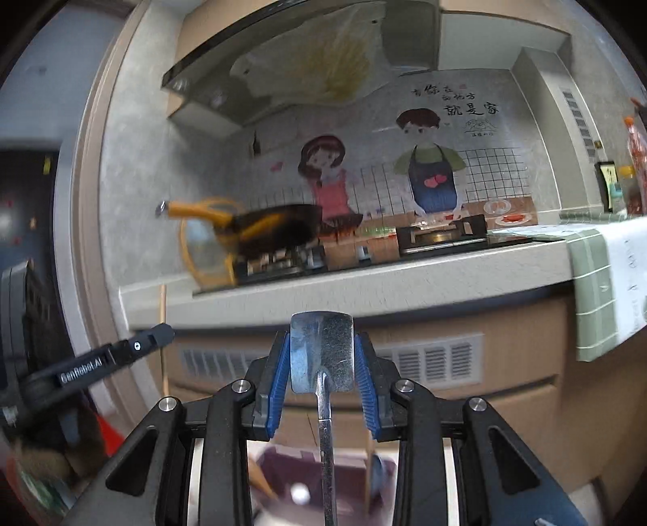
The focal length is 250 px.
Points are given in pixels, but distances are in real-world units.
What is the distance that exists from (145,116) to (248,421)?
3.266 feet

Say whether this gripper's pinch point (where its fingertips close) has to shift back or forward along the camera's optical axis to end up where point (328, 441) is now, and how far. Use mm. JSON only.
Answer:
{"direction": "back", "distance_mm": 35}

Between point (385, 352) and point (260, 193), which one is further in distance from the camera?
point (260, 193)

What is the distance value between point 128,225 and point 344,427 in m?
0.75

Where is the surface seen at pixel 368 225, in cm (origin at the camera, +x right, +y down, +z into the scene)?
(16.5, -17.3, 87.0)

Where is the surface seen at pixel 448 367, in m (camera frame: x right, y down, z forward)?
(0.177, 0.130, 0.301)

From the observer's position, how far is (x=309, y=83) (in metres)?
0.64

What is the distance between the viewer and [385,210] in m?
0.84

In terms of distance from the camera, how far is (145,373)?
54.1 centimetres

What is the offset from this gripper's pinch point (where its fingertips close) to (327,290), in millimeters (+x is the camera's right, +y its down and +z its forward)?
(6, -16, 189)

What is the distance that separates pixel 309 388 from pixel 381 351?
250 mm

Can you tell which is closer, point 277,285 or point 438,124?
point 277,285

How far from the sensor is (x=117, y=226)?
1.709ft

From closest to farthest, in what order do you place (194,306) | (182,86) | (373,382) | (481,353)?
(373,382) → (481,353) → (194,306) → (182,86)

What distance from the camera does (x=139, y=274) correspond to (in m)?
0.59

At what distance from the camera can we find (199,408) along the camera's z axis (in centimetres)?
7.0

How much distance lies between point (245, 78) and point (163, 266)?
699 millimetres

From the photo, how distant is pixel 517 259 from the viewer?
23.1 centimetres

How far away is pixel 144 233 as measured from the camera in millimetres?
616

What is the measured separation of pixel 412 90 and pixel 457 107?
0.18 metres

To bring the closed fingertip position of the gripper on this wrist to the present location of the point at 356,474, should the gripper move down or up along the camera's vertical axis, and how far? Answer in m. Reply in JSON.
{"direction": "down", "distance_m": 0.216}

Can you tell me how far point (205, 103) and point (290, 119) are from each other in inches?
14.35

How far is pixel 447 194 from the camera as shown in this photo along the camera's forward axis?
75.6 centimetres

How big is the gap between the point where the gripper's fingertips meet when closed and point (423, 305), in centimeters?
19.4

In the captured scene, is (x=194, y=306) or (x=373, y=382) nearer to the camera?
(x=373, y=382)

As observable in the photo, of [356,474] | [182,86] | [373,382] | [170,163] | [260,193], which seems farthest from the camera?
[260,193]

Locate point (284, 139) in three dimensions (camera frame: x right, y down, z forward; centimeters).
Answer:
(-15.6, -56.0, 91.8)
